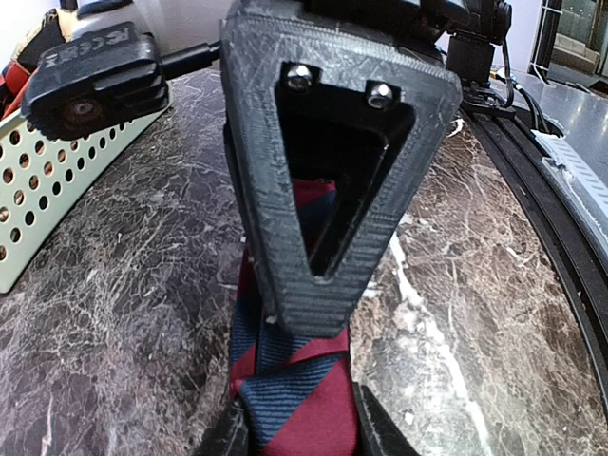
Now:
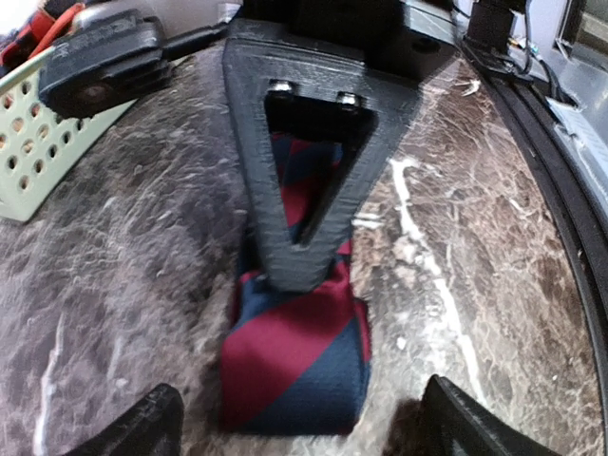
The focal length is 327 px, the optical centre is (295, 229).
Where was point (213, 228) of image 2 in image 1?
[201, 307]
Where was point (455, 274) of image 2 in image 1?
[459, 337]
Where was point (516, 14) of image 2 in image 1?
[494, 46]
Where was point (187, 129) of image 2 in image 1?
[168, 192]
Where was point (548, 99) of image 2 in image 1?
[532, 129]
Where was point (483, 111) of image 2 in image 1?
[470, 152]
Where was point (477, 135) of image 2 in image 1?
[467, 179]
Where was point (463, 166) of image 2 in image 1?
[456, 217]
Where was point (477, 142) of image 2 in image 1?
[468, 187]
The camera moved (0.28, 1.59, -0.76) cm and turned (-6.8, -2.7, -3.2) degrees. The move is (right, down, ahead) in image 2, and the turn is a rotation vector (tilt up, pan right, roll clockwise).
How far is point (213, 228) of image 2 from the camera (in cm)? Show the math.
Same point in image 1: (201, 307)
Lens distortion: small
Corrected for the turn = (201, 307) rotated by (6.8, 2.7, 3.2) degrees = (216, 262)
Parallax in y = 262 − 228 = 34 px
Pixels from centre = 262 − 229 = 33 px
Depth = (focal length × move down − pixels from centre × move ahead) ÷ parallax = (327 × 1.59 − 33 × (-0.76)) ÷ 34 = (519.93 − (-25.08)) ÷ 34 = 545.01 ÷ 34 = 16.0 cm
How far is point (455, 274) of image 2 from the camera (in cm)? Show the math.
Same point in image 1: (459, 337)
Lens distortion: too large to triangulate
Depth ≈ 13.1 cm
